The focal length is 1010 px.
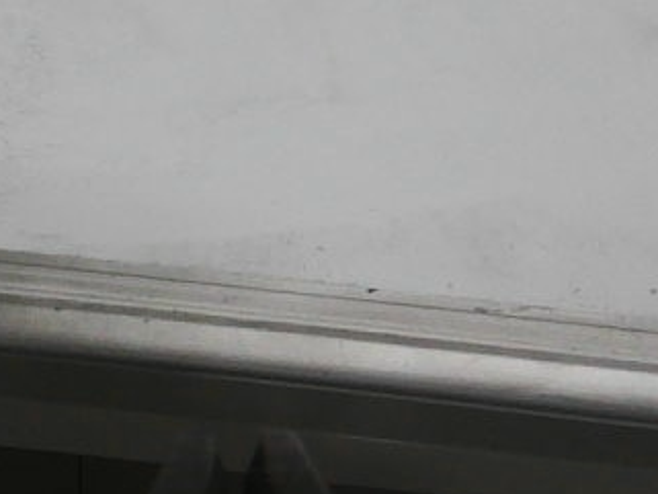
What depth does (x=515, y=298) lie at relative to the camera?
0.212m

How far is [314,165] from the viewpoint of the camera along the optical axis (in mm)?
211

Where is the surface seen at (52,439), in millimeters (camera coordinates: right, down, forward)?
(-60, 42, 216)

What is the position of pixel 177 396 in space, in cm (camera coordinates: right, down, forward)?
(-3.1, 3.1, 20.5)

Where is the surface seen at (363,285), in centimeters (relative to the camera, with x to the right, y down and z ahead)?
(0.7, 0.8, 21.0)

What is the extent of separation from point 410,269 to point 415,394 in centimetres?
2.5

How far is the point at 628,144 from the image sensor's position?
0.216m

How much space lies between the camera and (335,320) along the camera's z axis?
20.9 centimetres

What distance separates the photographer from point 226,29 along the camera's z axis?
212mm

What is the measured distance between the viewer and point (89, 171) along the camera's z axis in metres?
0.208

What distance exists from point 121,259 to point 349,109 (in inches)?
2.25

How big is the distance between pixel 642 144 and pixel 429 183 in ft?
0.146

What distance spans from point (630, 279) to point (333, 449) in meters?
0.070

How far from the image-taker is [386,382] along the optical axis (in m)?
0.205

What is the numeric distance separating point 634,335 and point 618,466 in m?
0.026

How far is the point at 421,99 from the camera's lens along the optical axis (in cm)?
21.3

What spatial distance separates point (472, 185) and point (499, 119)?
0.59 inches

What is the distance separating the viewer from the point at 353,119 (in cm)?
21.2
